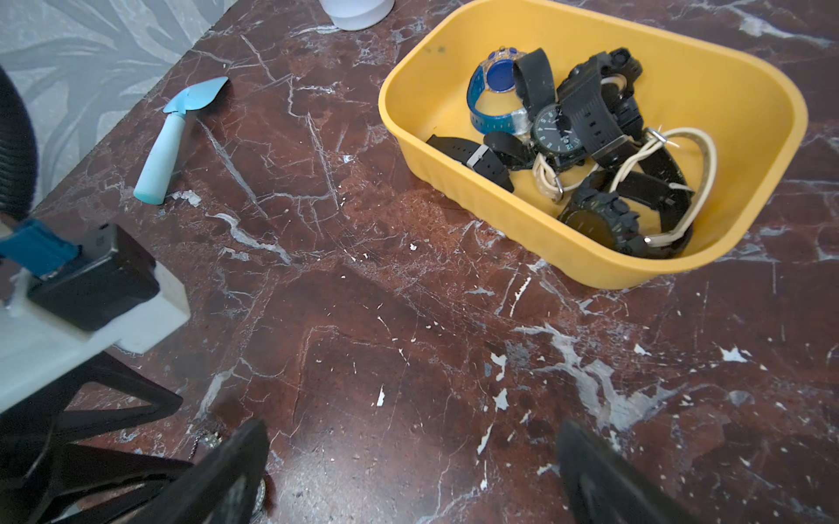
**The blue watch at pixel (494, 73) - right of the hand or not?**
yes

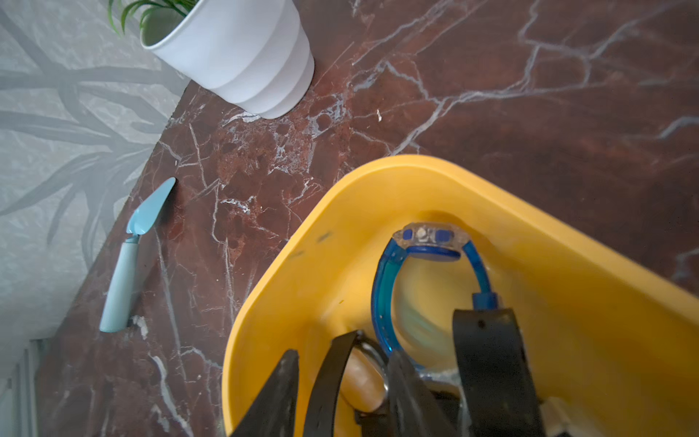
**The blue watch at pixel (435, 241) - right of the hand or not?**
yes

